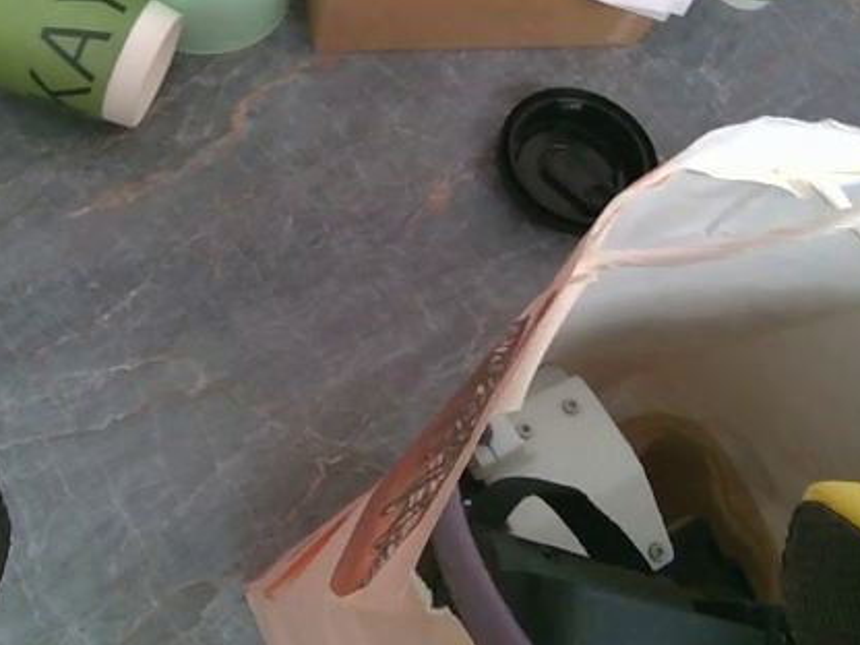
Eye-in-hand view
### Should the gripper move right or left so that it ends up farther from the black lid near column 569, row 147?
left

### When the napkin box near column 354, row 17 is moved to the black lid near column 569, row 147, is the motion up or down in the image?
down

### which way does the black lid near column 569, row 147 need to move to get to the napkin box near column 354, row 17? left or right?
left

